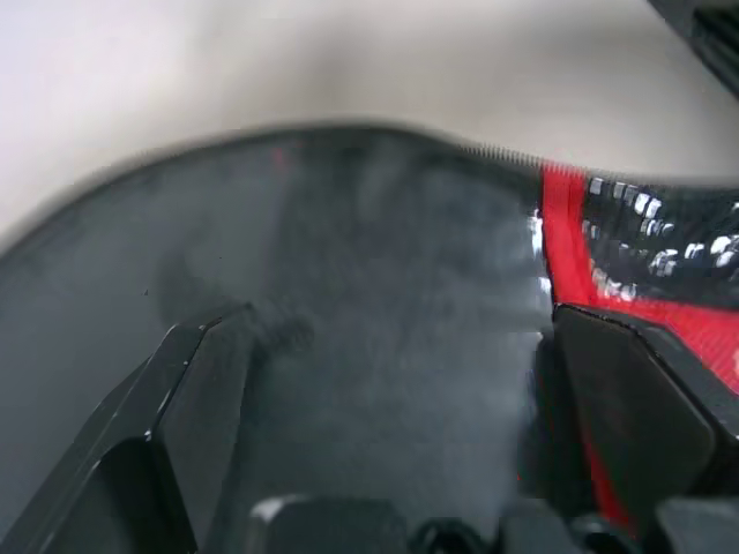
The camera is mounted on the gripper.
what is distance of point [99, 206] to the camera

13.3 centimeters.

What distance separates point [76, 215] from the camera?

13.1 centimeters.

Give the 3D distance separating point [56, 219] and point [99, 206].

1.2 centimeters.

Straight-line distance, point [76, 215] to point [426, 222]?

10.1 centimeters.

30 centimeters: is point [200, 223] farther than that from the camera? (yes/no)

No.

